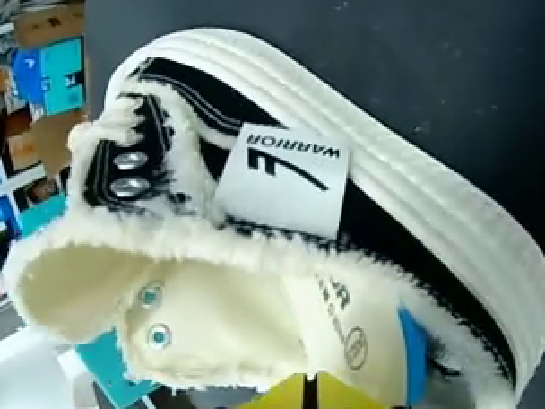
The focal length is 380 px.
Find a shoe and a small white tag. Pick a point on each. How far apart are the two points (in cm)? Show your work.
Shoe: pixel (217, 298), depth ~ 14.7 cm
Small white tag: pixel (285, 178), depth ~ 10.5 cm
Offset in the image plane ~ 5.2 cm
Depth offset = 14.7 - 10.5 = 4.2 cm
Total distance = sqrt(offset in the image plane**2 + depth offset**2) = sqrt(5.2**2 + 4.2**2) = 6.7 cm
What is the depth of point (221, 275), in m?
0.150
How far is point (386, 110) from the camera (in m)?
0.131
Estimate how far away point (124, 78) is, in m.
0.163
